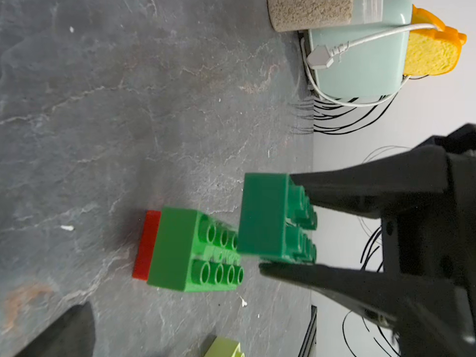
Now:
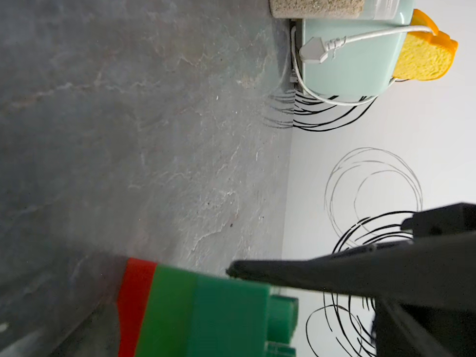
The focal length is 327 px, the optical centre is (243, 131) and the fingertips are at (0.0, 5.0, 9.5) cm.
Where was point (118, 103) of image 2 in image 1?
[135, 100]
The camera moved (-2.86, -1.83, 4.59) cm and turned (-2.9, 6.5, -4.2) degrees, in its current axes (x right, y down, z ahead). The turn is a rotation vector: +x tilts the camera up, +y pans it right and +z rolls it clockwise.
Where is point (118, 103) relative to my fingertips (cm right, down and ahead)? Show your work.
Match in image 1: (135, 100)
Lens distortion: small
Corrected for the turn = (135, 100) rotated by (2.9, -6.5, 4.2) degrees = (95, 72)
Shift in y = 72 - 103 = -31 px
Pixels from centre = 72 - 131 = -59 px
Depth = (focal length * move down - pixels from centre * move ahead) / shift = (327 * (-1.83) - (-59) * 4.59) / (-31) = (-598.41 - (-270.81)) / (-31) = -327.6 / (-31) = 10.6 cm
Right of the camera = (x - centre x) * depth / focal length = (118 - 243) * 10.6 / 327 = -4.1 cm
Down from the camera = (y - centre y) * depth / focal length = (103 - 131) * 10.6 / 327 = -0.9 cm
From the fingertips = (right, down, depth) - fingertips = (-4.1, -0.9, 10.6) - (0.0, 5.0, 9.5) = (-4.1, -5.9, 1.1) cm
Between the fingers? no
